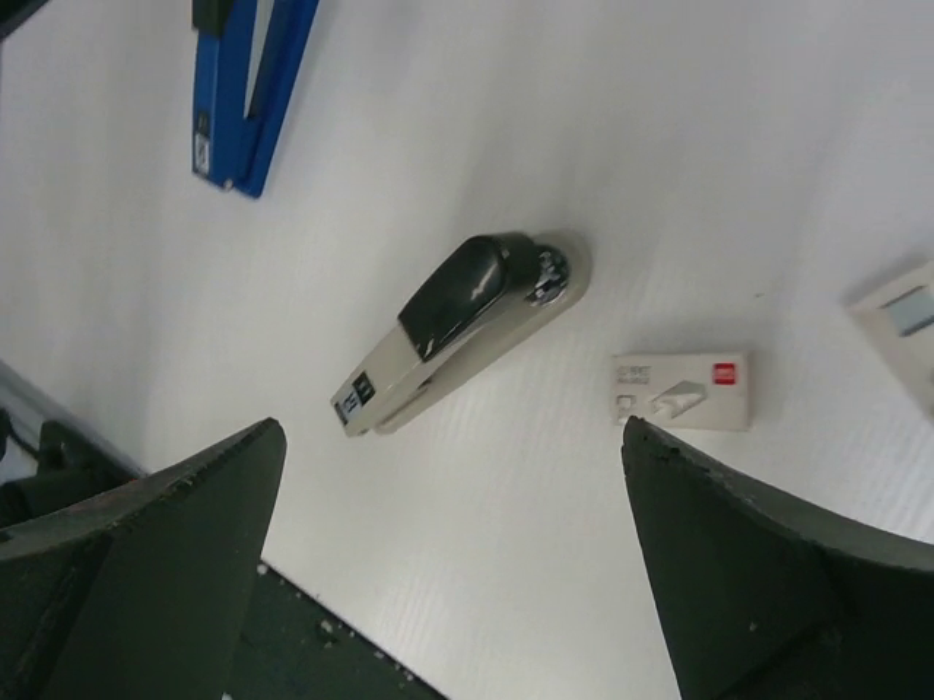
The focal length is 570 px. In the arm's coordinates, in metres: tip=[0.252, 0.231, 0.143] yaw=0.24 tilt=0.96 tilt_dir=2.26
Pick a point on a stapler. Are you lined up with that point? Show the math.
Stapler: pixel (504, 285)
Where the gripper would land if lowered vertically: (605, 390)
Error right in the picture: about -0.019 m
Error up in the picture: about 0.043 m
Picture right, in the arm's axes = (cos(yaw), sin(yaw)) = (cos(0.24), sin(0.24)) = (0.971, 0.238)
Picture up, in the arm's axes = (-sin(yaw), cos(yaw)) = (-0.238, 0.971)
Move = error right * picture right + error up * picture up = -0.019 * (0.971, 0.238) + 0.043 * (-0.238, 0.971) = (-0.029, 0.037) m
Target = tip + move = (0.252, 0.231) + (-0.029, 0.037) = (0.223, 0.268) m
Length of the move = sqrt((-0.029)^2 + 0.037^2) = 0.047 m
Lined up (within 0.02 m)? 0.047 >= 0.02, so no
